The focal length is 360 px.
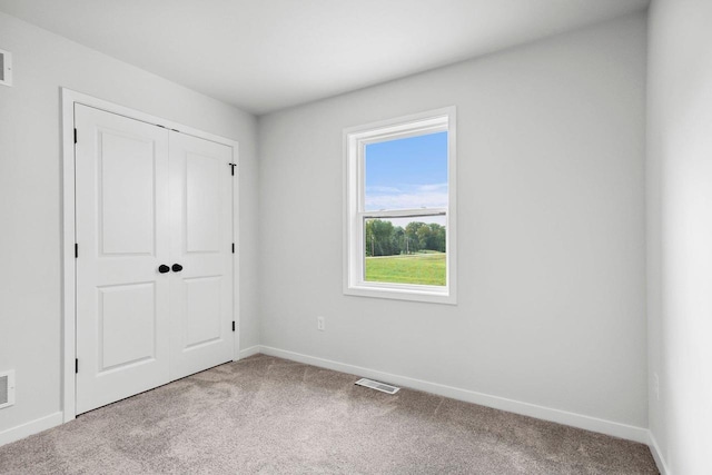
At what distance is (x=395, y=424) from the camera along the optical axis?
2338mm

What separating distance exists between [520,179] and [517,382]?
139 cm

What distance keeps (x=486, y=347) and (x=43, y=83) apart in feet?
11.3

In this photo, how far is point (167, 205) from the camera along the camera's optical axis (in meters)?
3.03

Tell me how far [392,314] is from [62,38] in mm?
3058

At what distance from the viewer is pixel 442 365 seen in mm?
2799

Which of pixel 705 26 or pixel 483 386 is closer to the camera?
pixel 705 26

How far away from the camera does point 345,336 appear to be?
10.9ft

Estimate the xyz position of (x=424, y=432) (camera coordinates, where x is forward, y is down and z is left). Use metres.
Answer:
(2.24, 1.20, -0.42)

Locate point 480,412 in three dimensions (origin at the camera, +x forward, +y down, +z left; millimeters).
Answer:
(2510, 1206, -856)

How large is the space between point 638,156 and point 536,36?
39.1 inches

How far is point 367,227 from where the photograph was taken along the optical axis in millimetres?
3406

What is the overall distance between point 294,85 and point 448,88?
131 centimetres

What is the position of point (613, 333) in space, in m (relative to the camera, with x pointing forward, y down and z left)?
(2.20, 0.58, -1.56)

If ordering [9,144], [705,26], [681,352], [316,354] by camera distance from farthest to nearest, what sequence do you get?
[316,354] > [9,144] > [681,352] > [705,26]

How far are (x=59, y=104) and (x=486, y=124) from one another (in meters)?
2.90

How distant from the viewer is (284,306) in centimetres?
372

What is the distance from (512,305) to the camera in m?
2.52

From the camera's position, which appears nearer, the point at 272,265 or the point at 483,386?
the point at 483,386

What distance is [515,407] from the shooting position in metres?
2.50

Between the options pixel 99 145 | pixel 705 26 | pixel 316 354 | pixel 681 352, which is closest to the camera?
pixel 705 26

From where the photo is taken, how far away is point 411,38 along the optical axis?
241cm

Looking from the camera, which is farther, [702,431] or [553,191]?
[553,191]
